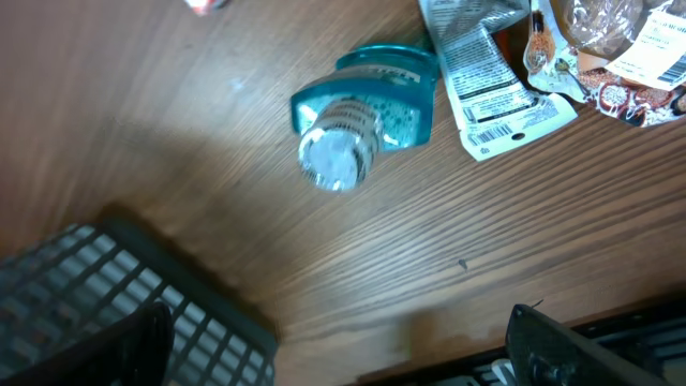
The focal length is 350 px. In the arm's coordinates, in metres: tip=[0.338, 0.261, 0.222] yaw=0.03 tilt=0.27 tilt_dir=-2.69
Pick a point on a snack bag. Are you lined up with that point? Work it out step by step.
Snack bag: pixel (606, 48)
Going straight down, the gripper lands at: (410, 94)
Gap right in the picture ≈ 0.118 m
Gap up in the picture ≈ 0.045 m
Picture right, in the arm's axes = (cos(yaw), sin(yaw)) = (cos(0.03), sin(0.03)) = (1.000, 0.030)
Picture up, in the arm's axes = (-sin(yaw), cos(yaw)) = (-0.030, 1.000)
Move = gap right × picture right + gap up × picture up = 0.118 × (1.000, 0.030) + 0.045 × (-0.030, 1.000) = (0.117, 0.049) m
New position = tip + move = (0.338, 0.261) + (0.117, 0.049) = (0.455, 0.310) m
Length of the move = √(0.117² + 0.049²) = 0.127 m
Lined up (within 0.02 m)? 0.127 ≥ 0.02, so no
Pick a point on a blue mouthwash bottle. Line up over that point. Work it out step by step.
Blue mouthwash bottle: pixel (362, 110)
Going straight down, the gripper lands at: (410, 94)
Gap right in the picture ≈ -0.011 m
Gap up in the picture ≈ 0.031 m (measured parallel to the ground, though from here the point appears below the landing spot)
Picture right, in the arm's axes = (cos(yaw), sin(yaw)) = (cos(0.03), sin(0.03)) = (1.000, 0.030)
Picture up, in the arm's axes = (-sin(yaw), cos(yaw)) = (-0.030, 1.000)
Move = gap right × picture right + gap up × picture up = -0.011 × (1.000, 0.030) + 0.031 × (-0.030, 1.000) = (-0.012, 0.031) m
New position = tip + move = (0.338, 0.261) + (-0.012, 0.031) = (0.326, 0.292) m
Length of the move = √((-0.012)² + 0.031²) = 0.033 m
Lined up to begin with (within 0.02 m)? 0.033 ≥ 0.02, so no
